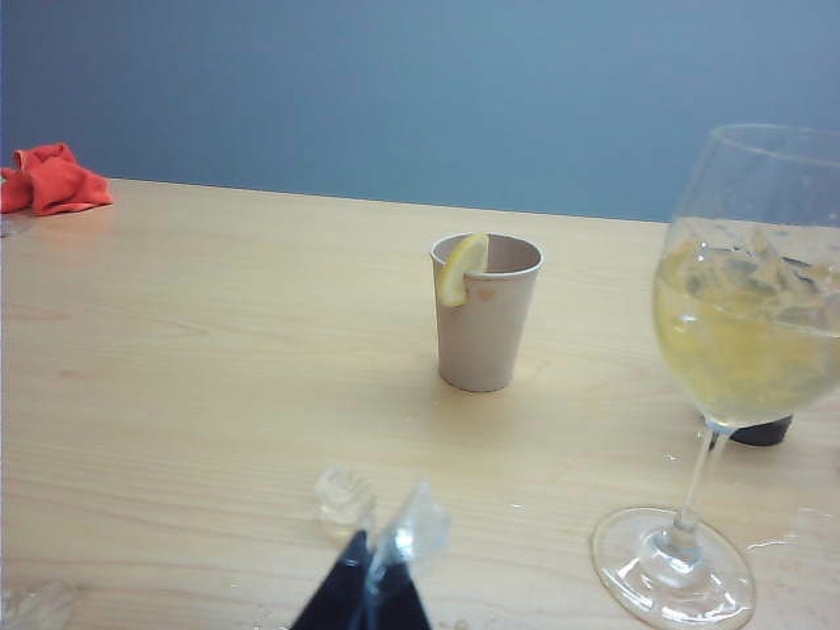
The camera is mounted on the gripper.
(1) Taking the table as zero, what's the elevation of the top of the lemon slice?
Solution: Its top is 11.5 cm up.
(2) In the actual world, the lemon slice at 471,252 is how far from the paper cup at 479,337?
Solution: Close to 6.1 cm.
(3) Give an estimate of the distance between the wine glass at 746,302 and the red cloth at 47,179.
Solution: It's about 73.3 cm.
